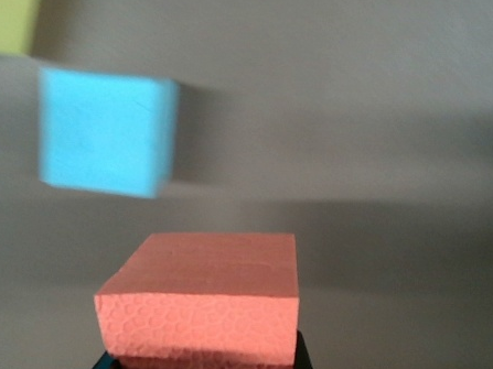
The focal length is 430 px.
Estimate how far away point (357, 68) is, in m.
0.27
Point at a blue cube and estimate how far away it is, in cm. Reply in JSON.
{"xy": [107, 132], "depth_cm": 22.6}
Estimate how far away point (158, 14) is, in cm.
26.3
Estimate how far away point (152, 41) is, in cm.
26.8
